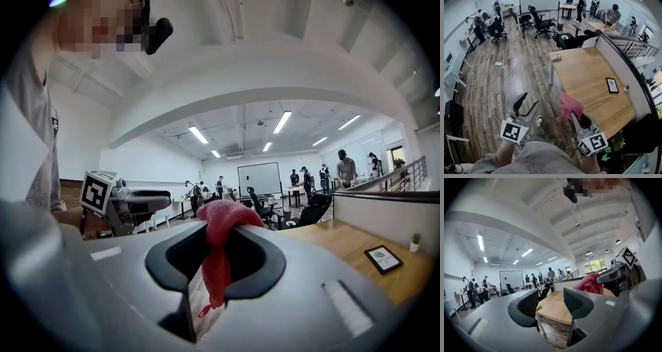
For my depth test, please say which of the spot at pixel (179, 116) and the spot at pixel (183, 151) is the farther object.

spot at pixel (183, 151)

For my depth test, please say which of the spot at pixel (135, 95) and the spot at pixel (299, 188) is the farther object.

spot at pixel (299, 188)

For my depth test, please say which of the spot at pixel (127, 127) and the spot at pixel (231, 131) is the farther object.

spot at pixel (231, 131)

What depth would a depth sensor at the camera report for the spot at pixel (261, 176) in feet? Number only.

9.5

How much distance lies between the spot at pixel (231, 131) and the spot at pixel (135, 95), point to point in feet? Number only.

11.9

